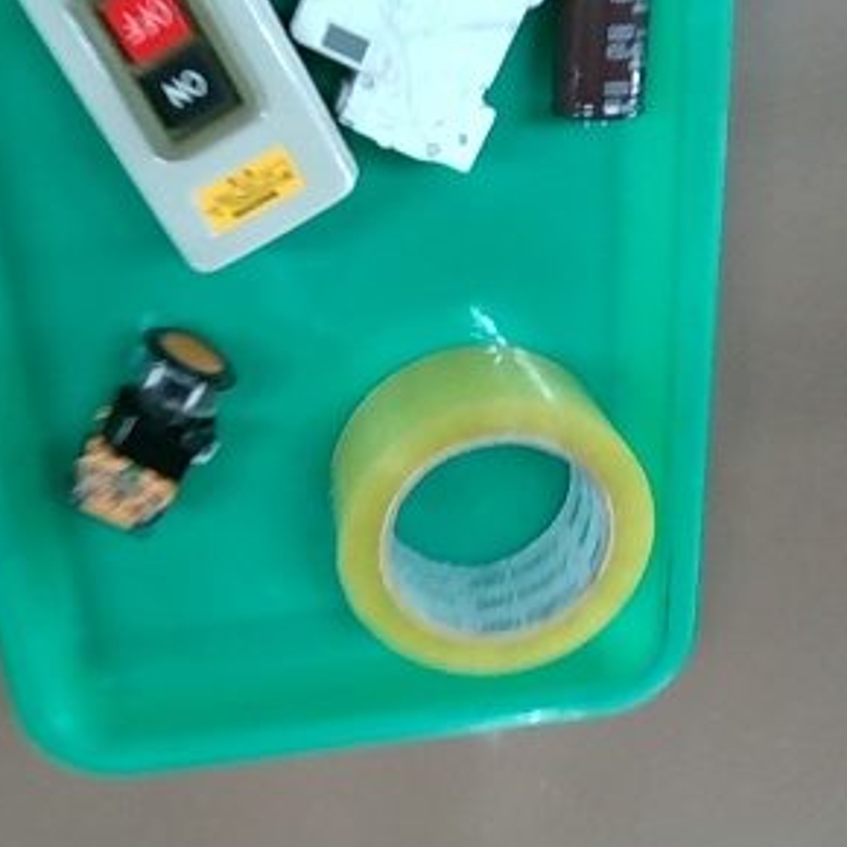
### If the tape at (x=518, y=611) marks the destination, how far should the green tray at (x=194, y=644) travel left/right, up/down and forward/back as the camera sees it?
[A] left 12 cm; up 2 cm; back 3 cm [B] right 12 cm; up 2 cm; back 3 cm
B

### Does the tape measure under 20 cm across?
[A] No [B] Yes
B

